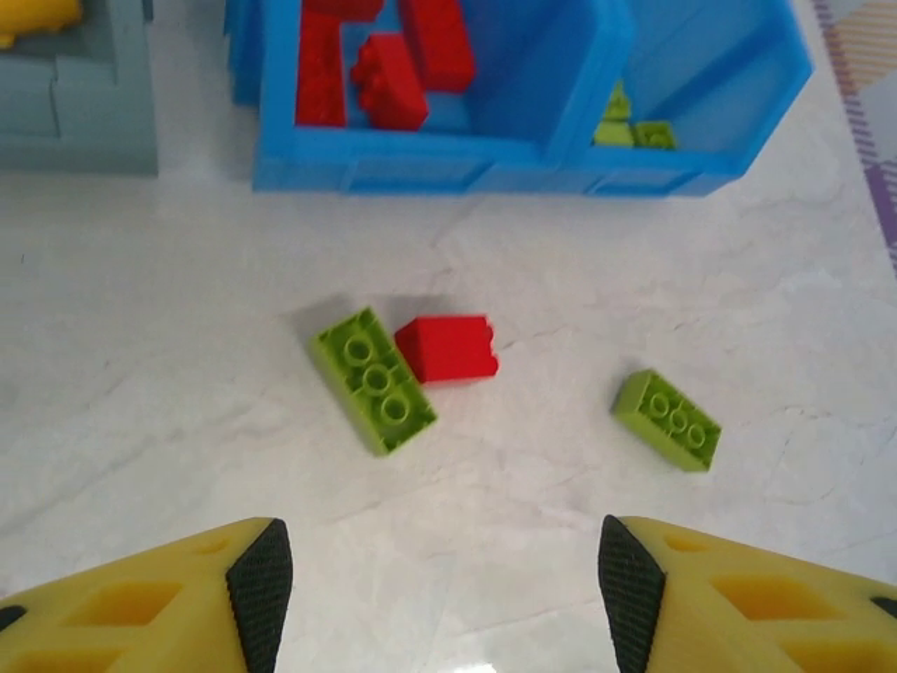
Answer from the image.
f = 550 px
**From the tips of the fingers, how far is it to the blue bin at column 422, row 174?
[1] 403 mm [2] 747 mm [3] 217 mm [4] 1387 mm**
3

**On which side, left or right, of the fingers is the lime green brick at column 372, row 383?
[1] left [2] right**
1

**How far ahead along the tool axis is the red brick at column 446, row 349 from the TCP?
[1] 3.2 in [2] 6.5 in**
2

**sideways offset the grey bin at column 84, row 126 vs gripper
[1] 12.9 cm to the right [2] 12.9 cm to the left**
2

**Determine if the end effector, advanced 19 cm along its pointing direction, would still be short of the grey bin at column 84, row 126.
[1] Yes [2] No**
2

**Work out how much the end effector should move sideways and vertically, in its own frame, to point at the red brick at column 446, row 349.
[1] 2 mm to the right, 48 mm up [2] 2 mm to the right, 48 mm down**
2

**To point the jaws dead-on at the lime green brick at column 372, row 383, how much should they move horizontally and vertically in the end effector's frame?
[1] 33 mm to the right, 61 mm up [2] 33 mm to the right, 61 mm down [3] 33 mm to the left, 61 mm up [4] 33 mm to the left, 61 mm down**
4

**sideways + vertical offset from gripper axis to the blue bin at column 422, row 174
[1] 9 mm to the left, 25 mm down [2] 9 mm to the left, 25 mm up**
2

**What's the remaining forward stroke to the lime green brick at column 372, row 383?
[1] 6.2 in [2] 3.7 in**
1

